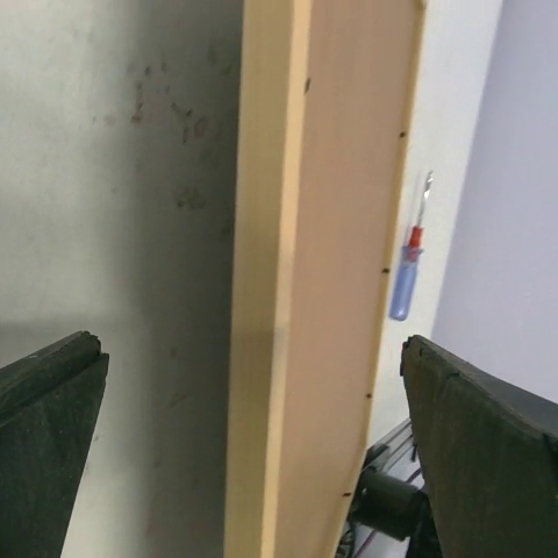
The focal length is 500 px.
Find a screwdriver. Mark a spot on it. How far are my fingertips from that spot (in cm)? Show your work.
Where the fingertips would meet: at (249, 342), depth ≈ 14.9 cm
Screwdriver: at (412, 249), depth ≈ 54.3 cm
Forward = object depth - fingertip depth = 54.3 - 14.9 = 39.4 cm
Right of the fingertips ≈ 16.2 cm
Down from the fingertips ≈ -5.6 cm
Total distance = √(forward² + right² + down²) = √(39.4² + 16.2² + (-5.6)²) = 43.0 cm
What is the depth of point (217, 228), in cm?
25.1
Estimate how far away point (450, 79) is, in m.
0.588
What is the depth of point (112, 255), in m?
0.195
